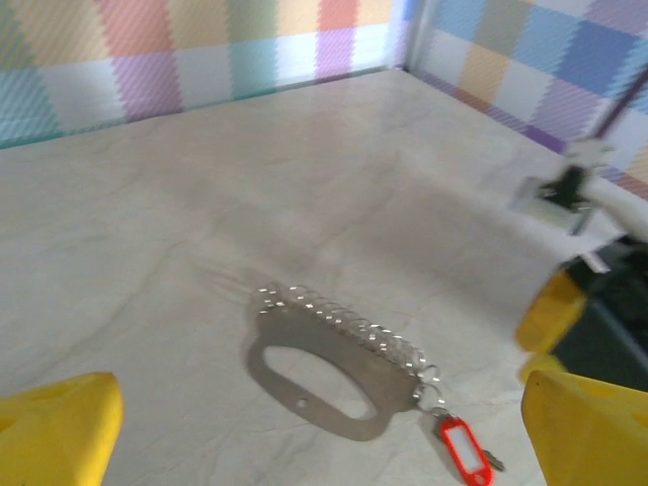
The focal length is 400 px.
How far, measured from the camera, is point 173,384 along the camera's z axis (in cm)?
30.1

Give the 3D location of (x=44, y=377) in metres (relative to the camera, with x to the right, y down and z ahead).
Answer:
(-0.206, 0.100, 0.295)

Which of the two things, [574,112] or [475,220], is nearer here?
[475,220]

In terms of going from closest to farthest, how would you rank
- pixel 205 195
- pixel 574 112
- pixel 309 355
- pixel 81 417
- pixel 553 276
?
1. pixel 81 417
2. pixel 553 276
3. pixel 309 355
4. pixel 205 195
5. pixel 574 112

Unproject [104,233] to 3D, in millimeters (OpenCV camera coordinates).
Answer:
(-220, -11, 408)

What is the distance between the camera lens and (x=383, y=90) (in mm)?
742

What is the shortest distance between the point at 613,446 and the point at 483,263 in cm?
38.7

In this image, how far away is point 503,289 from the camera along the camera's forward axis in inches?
16.04

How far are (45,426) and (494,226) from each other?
1.609ft

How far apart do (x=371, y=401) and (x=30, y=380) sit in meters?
0.26

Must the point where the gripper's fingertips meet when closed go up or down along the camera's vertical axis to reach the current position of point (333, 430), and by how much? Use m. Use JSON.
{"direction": "down", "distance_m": 0.101}

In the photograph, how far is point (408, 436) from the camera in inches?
11.45

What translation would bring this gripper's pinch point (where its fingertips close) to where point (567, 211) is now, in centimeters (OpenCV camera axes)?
(14.6, -5.5, 13.9)

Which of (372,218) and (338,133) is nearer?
(372,218)

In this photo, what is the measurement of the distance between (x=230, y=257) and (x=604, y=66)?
643 millimetres

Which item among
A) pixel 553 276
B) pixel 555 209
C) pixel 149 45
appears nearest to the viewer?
pixel 555 209

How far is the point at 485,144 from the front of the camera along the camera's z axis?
2.064ft

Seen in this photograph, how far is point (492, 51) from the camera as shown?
743 millimetres

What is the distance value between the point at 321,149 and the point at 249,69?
22.3 cm

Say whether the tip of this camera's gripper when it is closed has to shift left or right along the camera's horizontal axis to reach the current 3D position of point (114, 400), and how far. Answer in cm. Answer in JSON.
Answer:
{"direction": "left", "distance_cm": 4.9}

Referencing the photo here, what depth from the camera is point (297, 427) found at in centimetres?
28.8

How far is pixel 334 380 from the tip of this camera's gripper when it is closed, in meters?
0.24

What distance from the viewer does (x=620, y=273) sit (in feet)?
0.66

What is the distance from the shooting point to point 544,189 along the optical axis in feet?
0.77

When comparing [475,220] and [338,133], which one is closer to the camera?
[475,220]

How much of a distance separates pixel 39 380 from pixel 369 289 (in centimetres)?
28.0

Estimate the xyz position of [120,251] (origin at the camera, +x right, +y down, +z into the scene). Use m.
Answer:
(-0.195, 0.007, 0.391)
